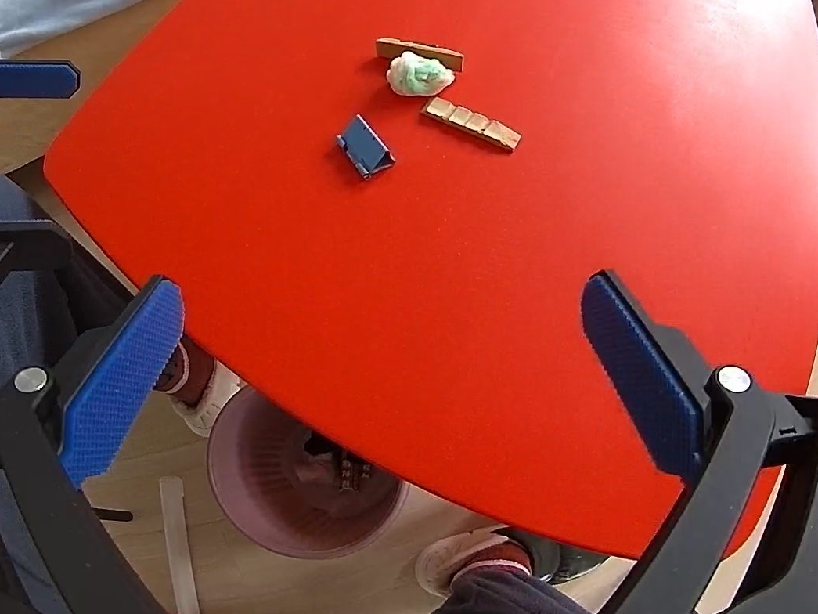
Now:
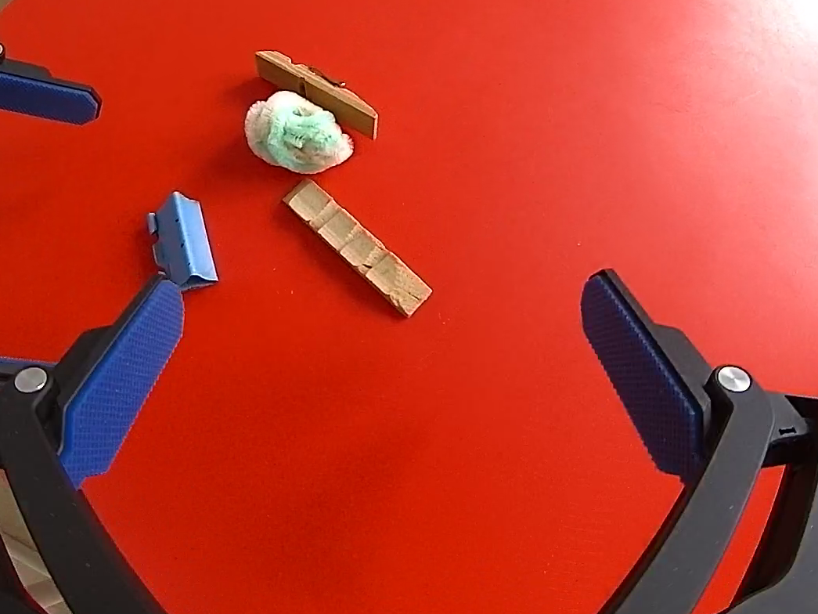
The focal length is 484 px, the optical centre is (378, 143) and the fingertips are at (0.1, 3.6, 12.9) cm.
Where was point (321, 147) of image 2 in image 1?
[438, 76]
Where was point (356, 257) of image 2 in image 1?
[475, 126]
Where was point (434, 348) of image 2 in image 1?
[532, 164]
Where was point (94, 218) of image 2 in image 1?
[291, 154]
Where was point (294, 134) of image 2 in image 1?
[421, 72]
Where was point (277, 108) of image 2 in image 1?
[407, 60]
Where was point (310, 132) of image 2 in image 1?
[429, 69]
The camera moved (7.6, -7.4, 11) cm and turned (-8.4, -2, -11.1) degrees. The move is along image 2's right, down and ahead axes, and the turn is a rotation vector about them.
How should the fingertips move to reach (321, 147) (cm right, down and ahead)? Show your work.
Same point in image 1: (438, 76)
Lens distortion: small
Without the rotation = (438, 76) rotated by (8.4, 2, 11.1) degrees = (476, 17)
Disparity in x = 476 − 321 = 155 px
Pixels from centre = 476 − 378 = 98 px
Depth = (focal length × move right − pixels from centre × move ahead) ÷ disparity = (484 × 7.6 − 98 × 11) ÷ 155 = (3678.4 − 1078) ÷ 155 = 2600.4 ÷ 155 = 16.8 cm
Right of the camera = (x − centre x) × depth ÷ focal length = (321 − 378) × 16.8 ÷ 484 = -2.0 cm
Down from the camera = (y − centre y) × depth ÷ focal length = (147 − 143) × 16.8 ÷ 484 = 0.1 cm
Offset = (right, down, depth) − fingertips = (-2.0, 0.1, 16.8) − (0.1, 3.6, 12.9) = (-2.1, -3.5, 3.9) cm
Would the fingertips close on that exact spot? no
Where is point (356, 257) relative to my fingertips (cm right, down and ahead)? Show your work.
Same point in image 1: (475, 126)
Lens distortion: small
Without the rotation = (475, 126) rotated by (8.4, 2, 11.1) degrees = (502, 75)
Disparity in y = 75 − 257 = -182 px
Pixels from centre = 75 − 143 = -68 px
Depth = (focal length × move down − pixels from centre × move ahead) ÷ disparity = (484 × (-7.4) − (-68) × 11) ÷ (-182) = (-3581.6 − (-748)) ÷ (-182) = -2833.6 ÷ (-182) = 15.6 cm
Right of the camera = (x − centre x) × depth ÷ focal length = (356 − 378) × 15.6 ÷ 484 = -0.7 cm
Down from the camera = (y − centre y) × depth ÷ focal length = (257 − 143) × 15.6 ÷ 484 = 3.7 cm
Offset = (right, down, depth) − fingertips = (-0.7, 3.7, 15.6) − (0.1, 3.6, 12.9) = (-0.8, 0.1, 2.7) cm
Would the fingertips close on that exact spot? no
